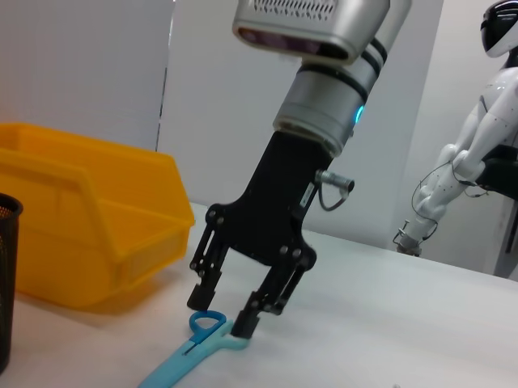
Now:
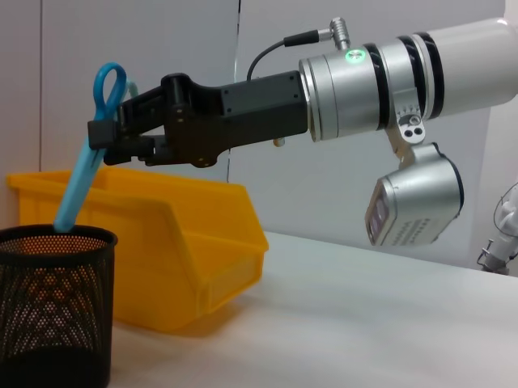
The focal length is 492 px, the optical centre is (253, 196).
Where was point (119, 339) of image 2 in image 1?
[24, 315]
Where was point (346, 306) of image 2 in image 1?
hidden
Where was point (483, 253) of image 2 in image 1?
[399, 233]
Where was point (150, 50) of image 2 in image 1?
out of view
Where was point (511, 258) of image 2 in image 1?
[424, 239]
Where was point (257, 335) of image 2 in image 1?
[177, 313]
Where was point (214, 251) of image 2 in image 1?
[136, 223]
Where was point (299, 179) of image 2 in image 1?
[232, 151]
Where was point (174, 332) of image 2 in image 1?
[86, 308]
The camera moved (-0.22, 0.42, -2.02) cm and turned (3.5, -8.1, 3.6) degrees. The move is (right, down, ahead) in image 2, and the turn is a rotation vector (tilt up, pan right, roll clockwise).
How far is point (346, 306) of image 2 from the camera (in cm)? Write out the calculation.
Same point in image 1: hidden, so can't triangulate
Depth by eye: about 53.2 cm
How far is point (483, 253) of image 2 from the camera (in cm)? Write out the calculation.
Same point in image 1: (399, 233)
Lens distortion: small
Corrected for the turn = (399, 233) rotated by (-3.5, 8.1, -3.6) degrees = (483, 254)
Shift in y = 254 - 253 = 1 px, too small to triangulate
Depth by eye: about 201.7 cm
